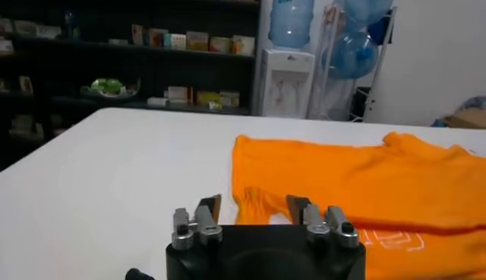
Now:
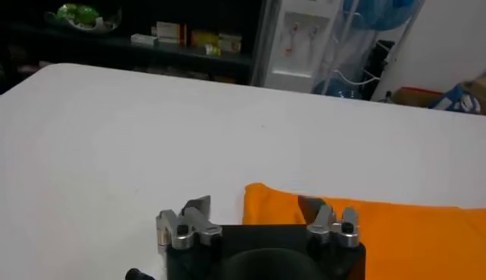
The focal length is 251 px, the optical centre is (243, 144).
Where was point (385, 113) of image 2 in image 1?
[329, 126]
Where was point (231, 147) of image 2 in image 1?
[215, 144]
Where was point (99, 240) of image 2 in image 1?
[139, 178]
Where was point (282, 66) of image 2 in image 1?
[274, 113]
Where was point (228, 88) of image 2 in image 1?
[216, 117]
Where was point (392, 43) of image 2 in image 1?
[369, 88]
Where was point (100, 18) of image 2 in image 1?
[124, 87]
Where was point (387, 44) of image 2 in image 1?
[365, 90]
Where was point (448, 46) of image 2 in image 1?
[420, 87]
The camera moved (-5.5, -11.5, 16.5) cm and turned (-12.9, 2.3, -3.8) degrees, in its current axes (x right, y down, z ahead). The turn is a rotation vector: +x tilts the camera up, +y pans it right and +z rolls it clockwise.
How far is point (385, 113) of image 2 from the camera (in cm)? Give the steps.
Match in image 1: (329, 126)
Lens distortion: small
Corrected for the turn = (329, 126) rotated by (12.9, -2.3, 3.8) degrees = (324, 74)
Parallax in x = 324 − 385 = -61 px
Pixels from centre = 324 − 243 = 81 px
Depth = (focal length × move right − pixels from centre × move ahead) / parallax = (251 × (-5.5) − 81 × 16.5) / (-61) = (-1380.5 − 1336.5) / (-61) = -2717 / (-61) = 44.5 cm
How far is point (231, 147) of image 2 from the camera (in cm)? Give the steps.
Match in image 1: (215, 144)
Lens distortion: small
Corrected for the turn = (215, 144) rotated by (12.9, -2.3, 3.8) degrees = (206, 84)
Parallax in y = 84 − 147 = -63 px
Pixels from centre = 84 − 144 = -60 px
Depth = (focal length × move down − pixels from centre × move ahead) / parallax = (251 × (-11.5) − (-60) × 16.5) / (-63) = (-2886.5 − (-990)) / (-63) = -1896.5 / (-63) = 30.1 cm
